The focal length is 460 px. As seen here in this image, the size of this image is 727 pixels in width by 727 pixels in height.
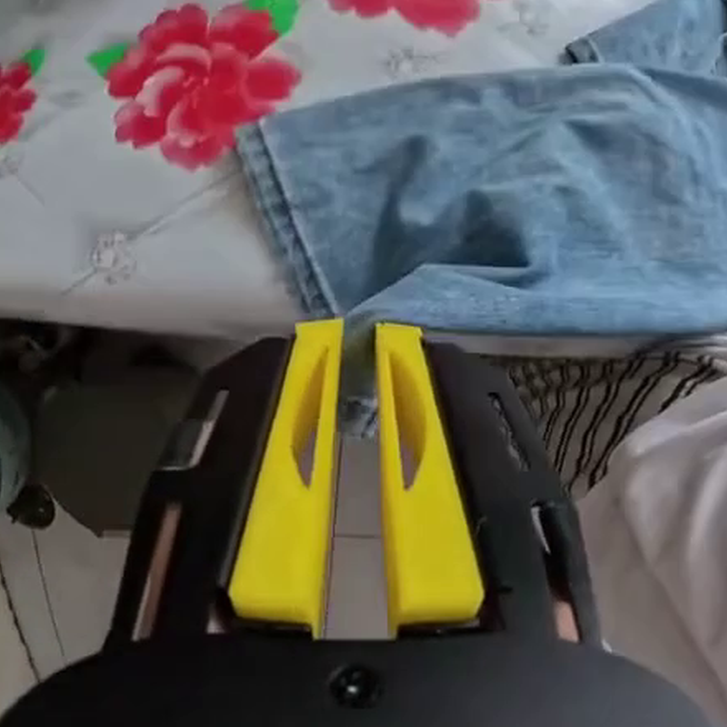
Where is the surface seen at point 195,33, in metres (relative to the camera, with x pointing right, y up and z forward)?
(-0.119, 0.229, 0.262)

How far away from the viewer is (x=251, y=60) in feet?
0.882

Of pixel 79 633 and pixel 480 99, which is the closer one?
pixel 480 99

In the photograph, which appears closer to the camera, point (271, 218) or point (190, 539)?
point (190, 539)

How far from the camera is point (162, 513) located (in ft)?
0.242

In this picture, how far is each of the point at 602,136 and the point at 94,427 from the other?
2.667 ft

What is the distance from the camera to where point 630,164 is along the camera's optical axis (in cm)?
28.0

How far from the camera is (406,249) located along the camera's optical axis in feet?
0.908

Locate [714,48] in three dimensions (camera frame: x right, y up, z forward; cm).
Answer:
(33.3, 28.7, 29.5)

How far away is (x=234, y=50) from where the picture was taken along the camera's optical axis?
26.7 cm

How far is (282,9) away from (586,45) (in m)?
0.237

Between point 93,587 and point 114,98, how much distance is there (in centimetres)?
132.7

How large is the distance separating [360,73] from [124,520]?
78.6 centimetres

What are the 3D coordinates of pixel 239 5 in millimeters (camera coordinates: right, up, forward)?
(-89, 252, 262)

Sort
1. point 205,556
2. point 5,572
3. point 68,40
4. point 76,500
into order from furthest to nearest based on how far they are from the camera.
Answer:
point 5,572 → point 76,500 → point 68,40 → point 205,556

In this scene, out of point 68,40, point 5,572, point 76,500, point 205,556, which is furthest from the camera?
point 5,572

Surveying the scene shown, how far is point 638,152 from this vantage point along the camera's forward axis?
279 mm

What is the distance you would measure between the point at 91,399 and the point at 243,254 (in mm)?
598

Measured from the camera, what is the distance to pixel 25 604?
1.078 meters

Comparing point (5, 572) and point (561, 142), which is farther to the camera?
point (5, 572)

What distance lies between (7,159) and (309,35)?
0.770 feet

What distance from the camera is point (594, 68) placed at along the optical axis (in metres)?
0.280

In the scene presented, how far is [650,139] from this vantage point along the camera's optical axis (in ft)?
0.910
